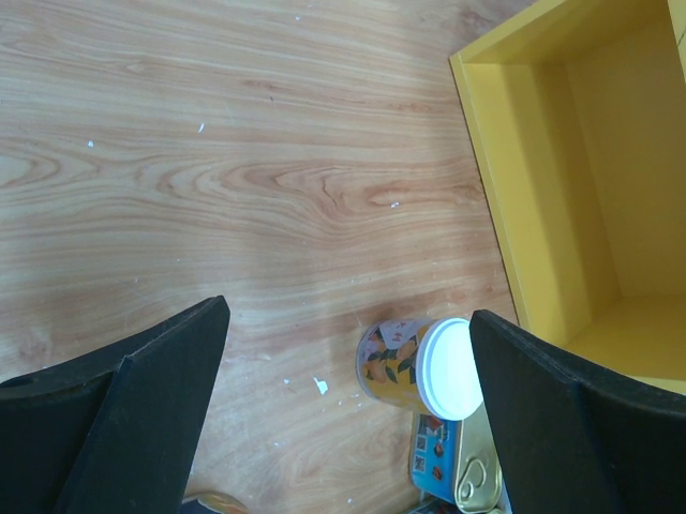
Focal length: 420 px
Q1. Identify whether the can near x=415, y=364 is left or right of the gripper in the image.
A1. Right.

Q2. Identify whether the white plastic lid near x=448, y=386 is left or right of the gripper in the image.
A2. Right.

Q3. remaining end effector advance to the can near x=415, y=364? Round it.
A3. About 4 centimeters.

Q4. Would moving the gripper 1.2 centimeters in its pointing direction leave it still before the white plastic lid near x=448, y=386? Yes or no?
A4. Yes.

